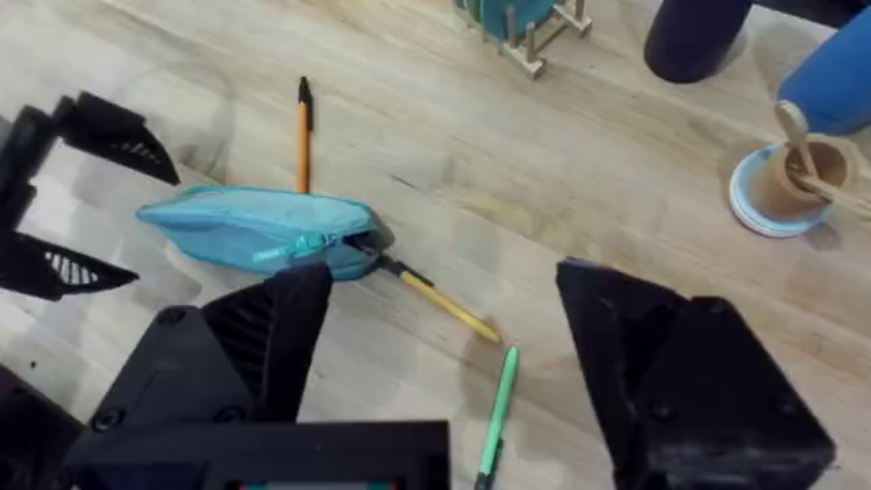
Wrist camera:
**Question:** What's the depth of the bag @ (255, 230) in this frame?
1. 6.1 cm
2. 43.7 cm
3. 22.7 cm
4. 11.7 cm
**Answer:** 2.

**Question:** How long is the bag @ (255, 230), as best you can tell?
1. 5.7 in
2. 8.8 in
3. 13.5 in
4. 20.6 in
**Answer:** 2.

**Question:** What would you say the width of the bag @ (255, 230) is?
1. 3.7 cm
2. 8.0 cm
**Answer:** 2.

